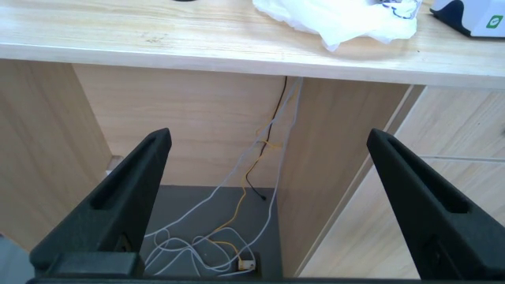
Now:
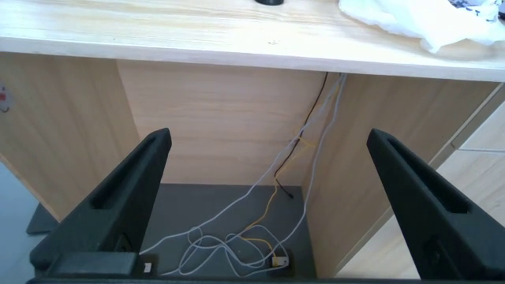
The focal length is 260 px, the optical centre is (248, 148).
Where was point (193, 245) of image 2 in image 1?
[159, 248]
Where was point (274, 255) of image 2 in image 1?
[239, 259]
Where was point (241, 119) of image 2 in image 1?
[205, 120]
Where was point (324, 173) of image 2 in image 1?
[290, 175]
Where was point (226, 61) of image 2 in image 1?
[100, 60]
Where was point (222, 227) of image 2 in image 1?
[190, 229]
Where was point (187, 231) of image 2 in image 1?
[152, 233]
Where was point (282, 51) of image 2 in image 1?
[160, 50]
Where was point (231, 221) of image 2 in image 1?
[200, 223]
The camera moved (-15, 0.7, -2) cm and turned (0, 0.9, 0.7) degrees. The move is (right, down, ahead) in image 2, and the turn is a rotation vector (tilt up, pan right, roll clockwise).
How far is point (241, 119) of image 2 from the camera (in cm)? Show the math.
Match in image 1: (205, 120)
Lens distortion: small
With the camera's turn undone = (205, 120) rotated by (0, -0.9, -0.7) degrees = (200, 120)
Shift in x = 200 − 241 = -41 px
Pixels from centre = 200 − 248 = -48 px
Depth = (focal length × move right − pixels from centre × move ahead) / shift = (260 × (-15) − (-48) × (-2)) / (-41) = (-3900 − 96) / (-41) = -3996 / (-41) = 97.5 cm
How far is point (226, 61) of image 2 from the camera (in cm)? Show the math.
Match in image 1: (100, 60)
Lens distortion: small
With the camera's turn undone = (100, 60) rotated by (0, -0.9, -0.7) degrees = (93, 61)
Shift in x = 93 − 226 = -133 px
Pixels from centre = 93 − 248 = -155 px
Depth = (focal length × move right − pixels from centre × move ahead) / shift = (260 × (-15) − (-155) × (-2)) / (-133) = (-3900 − 310) / (-133) = -4210 / (-133) = 31.7 cm
